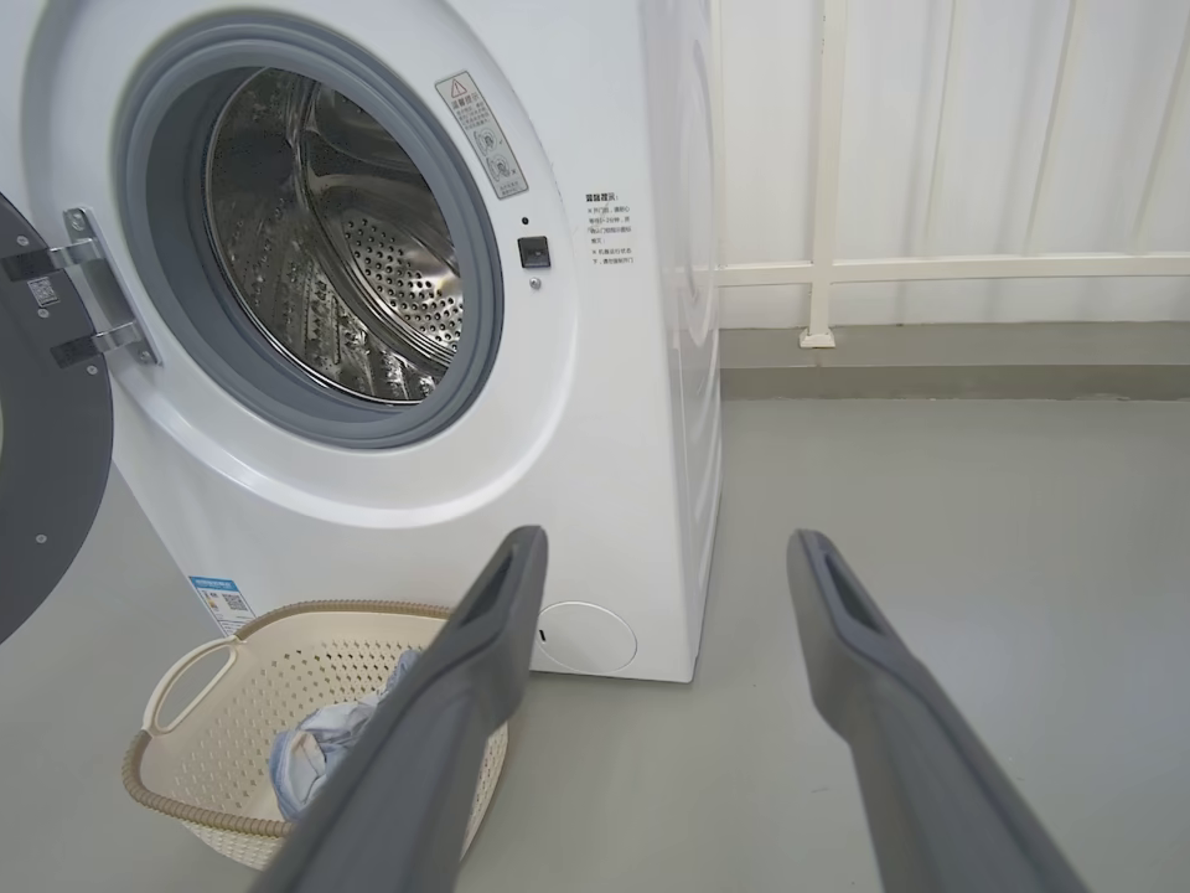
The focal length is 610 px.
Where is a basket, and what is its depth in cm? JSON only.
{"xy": [315, 655], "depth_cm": 62.5}
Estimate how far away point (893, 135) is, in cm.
106.2
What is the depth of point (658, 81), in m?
0.379
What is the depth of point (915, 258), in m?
1.141
